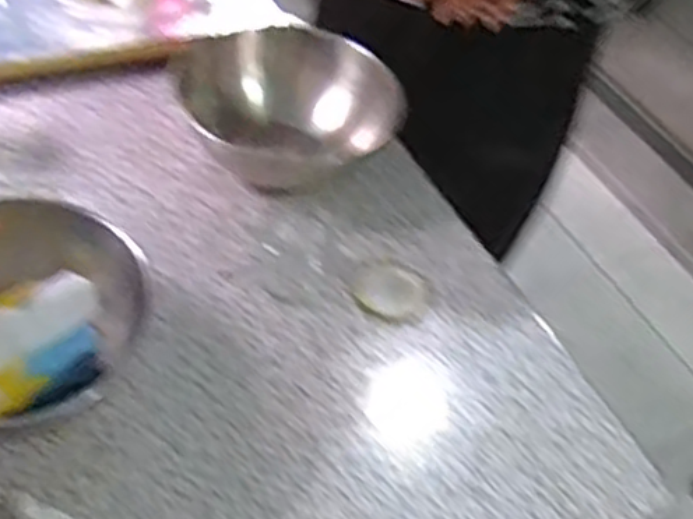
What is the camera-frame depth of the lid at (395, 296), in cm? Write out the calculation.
Edges: (351, 291), (429, 291)
True size across the view ~ 7.7 cm
Size in the image = 429 - 351 = 78 px
Focal length ~ 920 px
Distance from the camera = focal length * true size / size in the image = 920 * 7.7 / 78 = 90.8 cm
